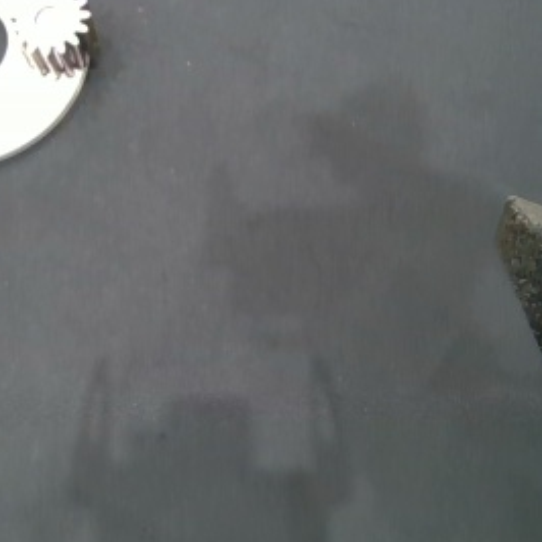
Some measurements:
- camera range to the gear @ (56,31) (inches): 13.5
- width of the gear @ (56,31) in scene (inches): 1.5
